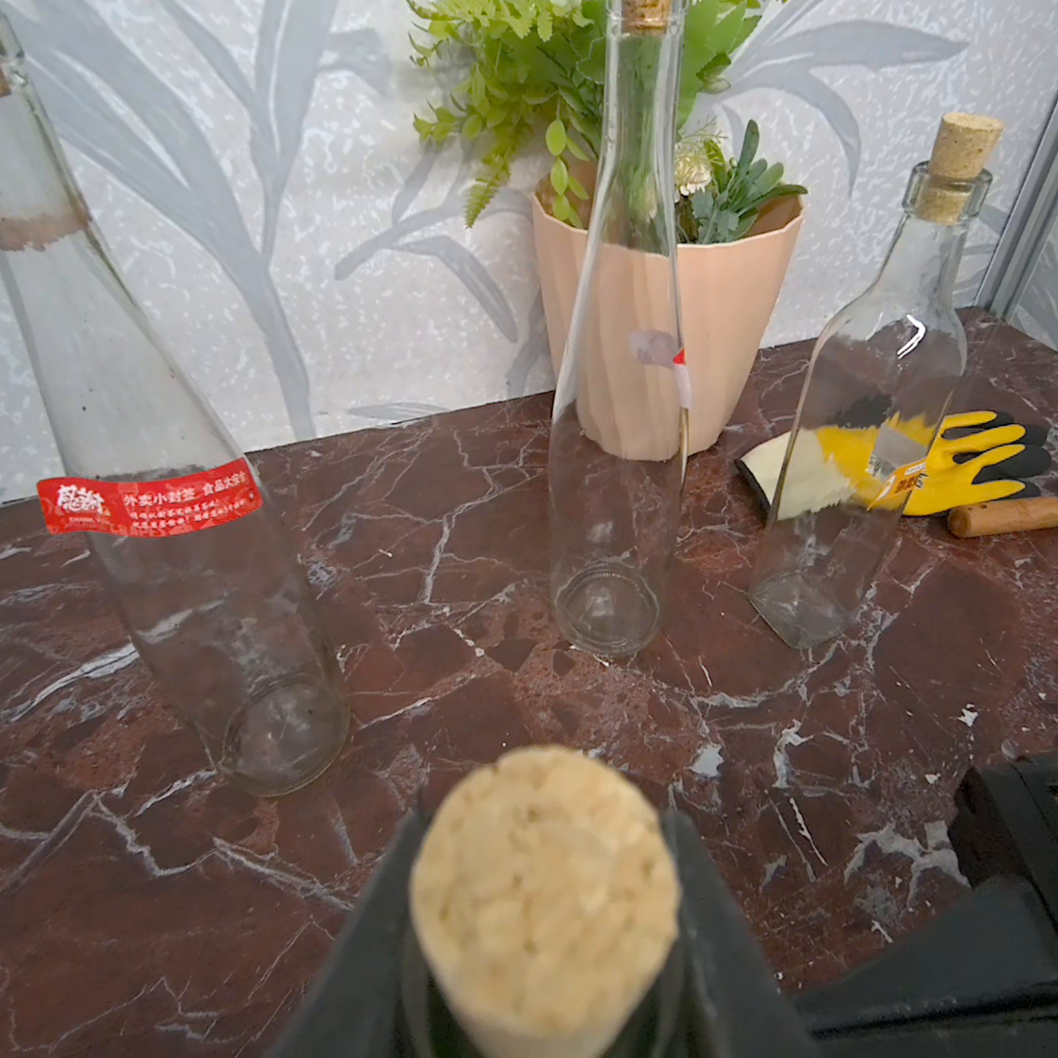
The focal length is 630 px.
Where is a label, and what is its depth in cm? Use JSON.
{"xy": [178, 506], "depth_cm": 22.9}
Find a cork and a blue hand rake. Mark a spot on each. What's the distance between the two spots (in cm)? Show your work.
Cork: pixel (543, 887), depth ~ 6.6 cm
Blue hand rake: pixel (1033, 513), depth ~ 46.5 cm
Offset across the image ~ 35.7 cm
Depth offset = 46.5 - 6.6 = 39.9 cm
Straight-line distance = sqrt(offset across the image**2 + depth offset**2) = sqrt(35.7**2 + 39.9**2) = 53.5 cm
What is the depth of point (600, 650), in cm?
39.8
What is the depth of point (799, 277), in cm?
68.9
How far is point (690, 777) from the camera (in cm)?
34.4
